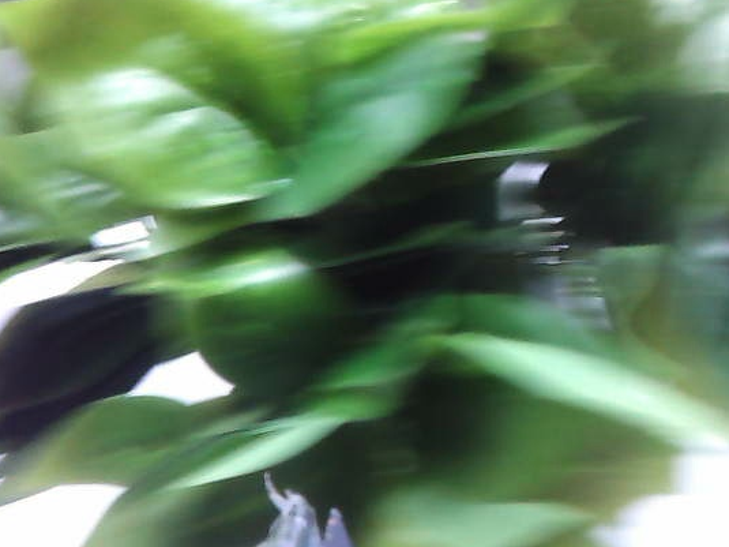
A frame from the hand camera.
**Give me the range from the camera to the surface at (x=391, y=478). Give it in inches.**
5.7 in

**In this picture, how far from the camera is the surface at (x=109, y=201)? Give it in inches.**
6.8 in

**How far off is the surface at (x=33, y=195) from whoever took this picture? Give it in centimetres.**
17.9 cm

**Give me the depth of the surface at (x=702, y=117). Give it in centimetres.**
14.7 cm

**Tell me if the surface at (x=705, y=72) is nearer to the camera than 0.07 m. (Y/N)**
N

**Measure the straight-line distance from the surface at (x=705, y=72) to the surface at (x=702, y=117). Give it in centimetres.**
1.2 cm

